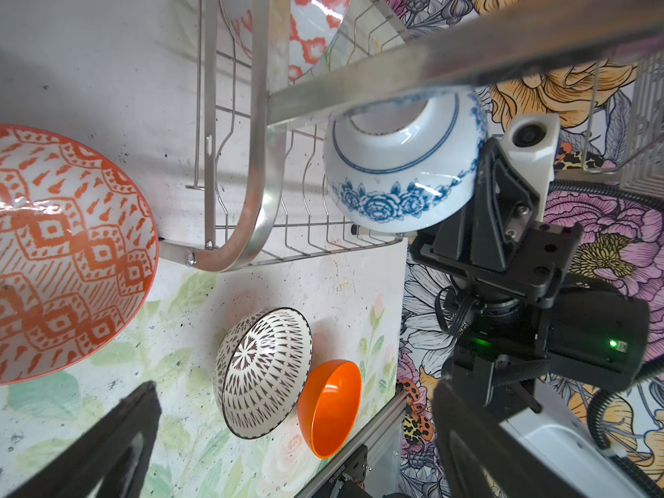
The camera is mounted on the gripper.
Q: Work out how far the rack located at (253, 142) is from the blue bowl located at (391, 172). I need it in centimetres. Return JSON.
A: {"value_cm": 9.1}
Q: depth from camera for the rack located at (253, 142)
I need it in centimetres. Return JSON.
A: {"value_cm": 11.1}
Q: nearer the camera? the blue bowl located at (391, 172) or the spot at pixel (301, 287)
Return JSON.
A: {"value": "blue bowl located at (391, 172)"}
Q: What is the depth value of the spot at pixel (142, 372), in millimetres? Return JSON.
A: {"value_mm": 220}
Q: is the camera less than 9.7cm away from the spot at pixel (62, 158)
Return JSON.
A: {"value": false}
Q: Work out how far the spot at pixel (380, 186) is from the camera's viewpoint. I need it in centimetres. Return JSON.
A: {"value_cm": 17.8}
